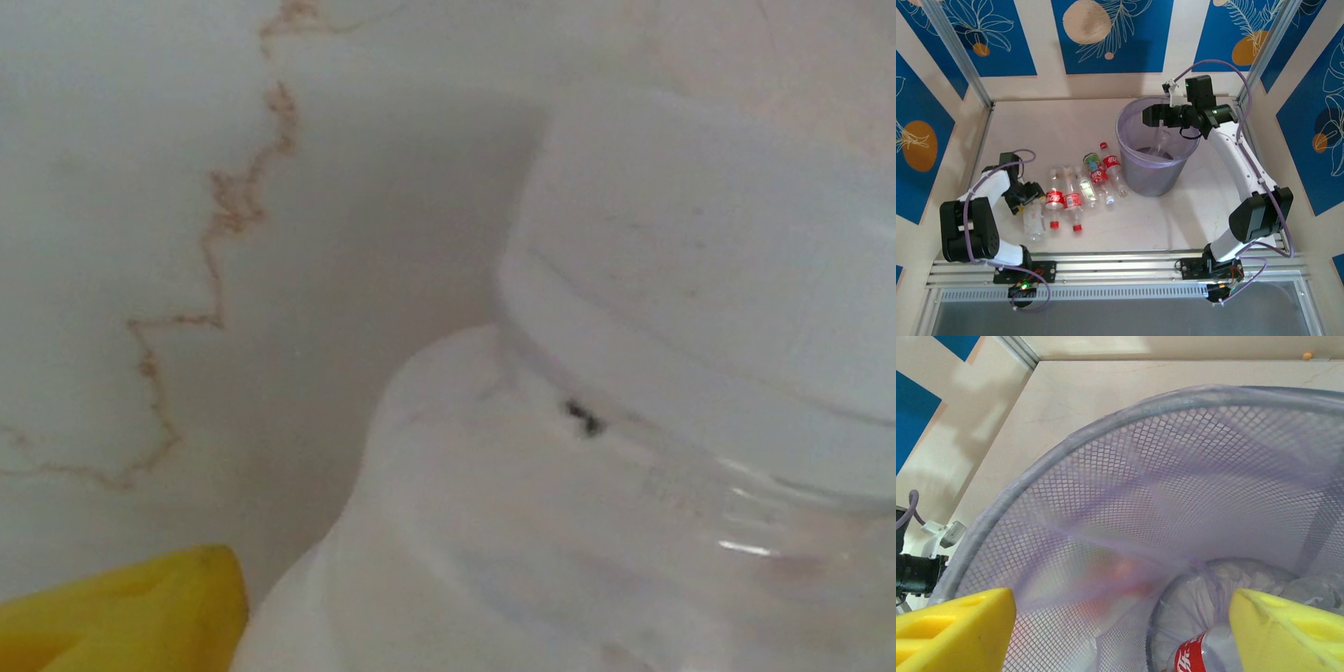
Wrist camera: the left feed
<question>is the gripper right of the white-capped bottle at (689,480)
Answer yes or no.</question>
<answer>no</answer>
